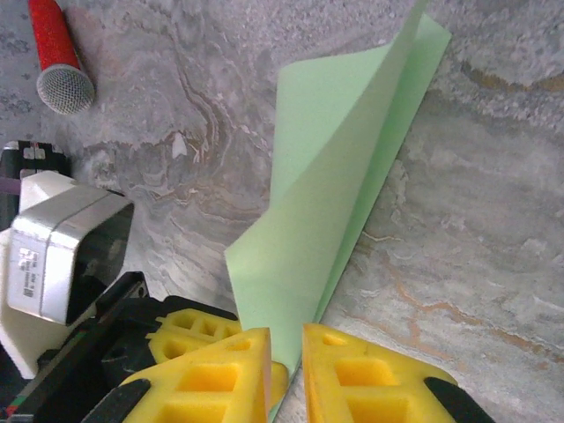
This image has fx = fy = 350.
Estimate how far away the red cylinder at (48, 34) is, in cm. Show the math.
Real size ≈ 3.6 cm
Opposite edges: (35, 38), (67, 31)
Apparent size = sqrt((67 - 35)^2 + (38 - 31)^2) = 33 px
Distance from the camera = focal length * real size / apparent size = 350 * 3.6 / 33 = 38.2 cm
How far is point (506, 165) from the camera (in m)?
0.100
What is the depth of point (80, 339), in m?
0.148
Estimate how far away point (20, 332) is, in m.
0.133
